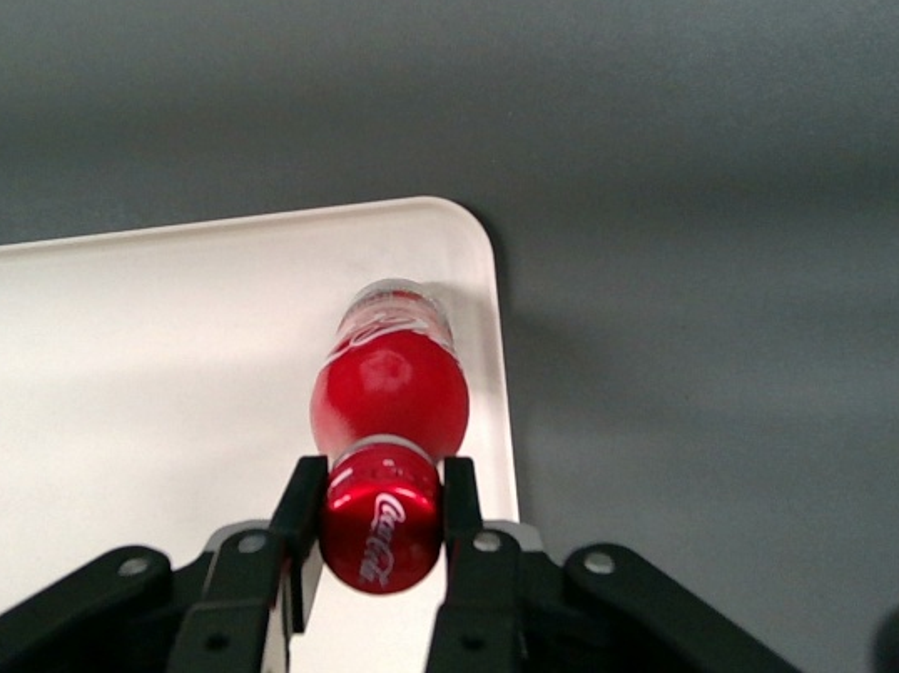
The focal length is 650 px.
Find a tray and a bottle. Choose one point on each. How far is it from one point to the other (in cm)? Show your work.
Tray: pixel (87, 396), depth: about 35.7 cm
Bottle: pixel (388, 406), depth: about 16.9 cm
Difference across the image: about 17.9 cm
Depth difference = 35.7 - 16.9 = 18.8 cm
Total distance = sqrt(difference across the image^2 + depth difference^2) = sqrt(17.9^2 + 18.8^2) = 26.0 cm
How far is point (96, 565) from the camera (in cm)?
10.3
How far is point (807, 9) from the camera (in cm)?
31.9
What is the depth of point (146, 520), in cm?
35.4
